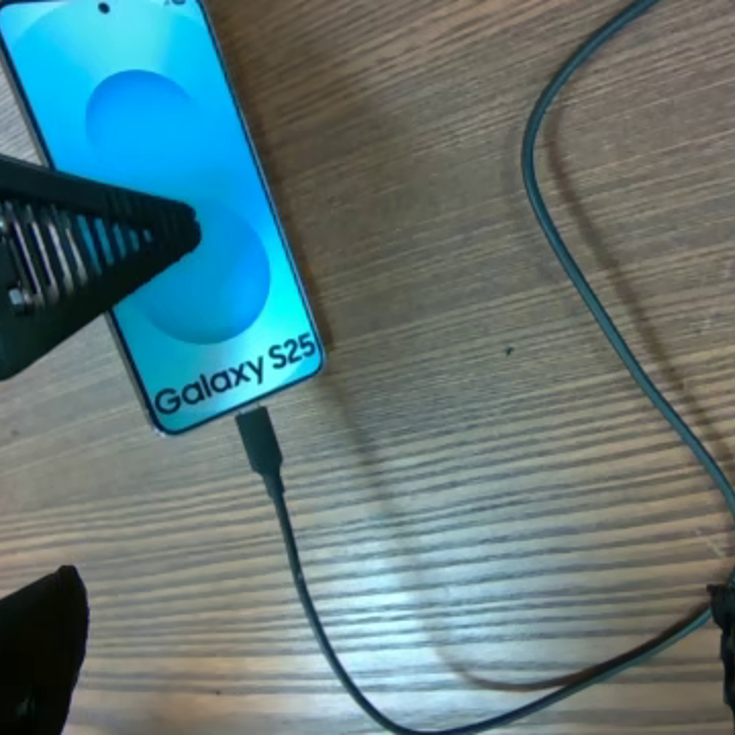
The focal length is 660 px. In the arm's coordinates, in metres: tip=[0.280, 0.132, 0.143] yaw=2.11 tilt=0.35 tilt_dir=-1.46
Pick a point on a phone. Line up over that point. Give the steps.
Phone: pixel (115, 68)
Spot straight below the gripper: (545, 348)
Offset right in the image ≈ -0.137 m
Offset up in the image ≈ 0.092 m
Image right, in the arm's axes = (cos(yaw), sin(yaw)) = (cos(2.11), sin(2.11)) = (-0.513, 0.858)
Image up, in the arm's axes = (-sin(yaw), cos(yaw)) = (-0.858, -0.513)
Move = offset right * image right + offset up * image up = -0.137 * (-0.513, 0.858) + 0.092 * (-0.858, -0.513) = (-0.009, -0.165) m
Target = tip + move = (0.280, 0.132) + (-0.009, -0.165) = (0.271, -0.033) m
Length of the move = sqrt((-0.009)^2 + (-0.165)^2) = 0.165 m
Lined up before moving (within 0.02 m)? 0.165 >= 0.02, so no
